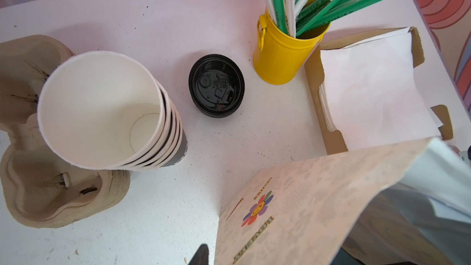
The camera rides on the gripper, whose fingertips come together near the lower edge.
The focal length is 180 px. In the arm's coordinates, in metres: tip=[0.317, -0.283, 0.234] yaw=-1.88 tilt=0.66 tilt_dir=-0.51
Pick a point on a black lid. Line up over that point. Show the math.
Black lid: at (216, 81)
Where the gripper would land: (221, 209)
Offset right in the image ≈ -0.014 m
Offset up in the image ≈ 0.204 m
Image right, in the arm's axes = (cos(yaw), sin(yaw)) = (cos(-1.88), sin(-1.88)) = (-0.304, -0.953)
Image up, in the arm's axes = (-sin(yaw), cos(yaw)) = (0.953, -0.304)
Move = offset right × image right + offset up × image up = -0.014 × (-0.304, -0.953) + 0.204 × (0.953, -0.304) = (0.199, -0.049) m
Goal = tip + move = (0.317, -0.283) + (0.199, -0.049) = (0.516, -0.332) m
Length of the move = √(0.199² + (-0.049)²) = 0.205 m
Already lined up (within 0.02 m)? 0.205 ≥ 0.02, so no
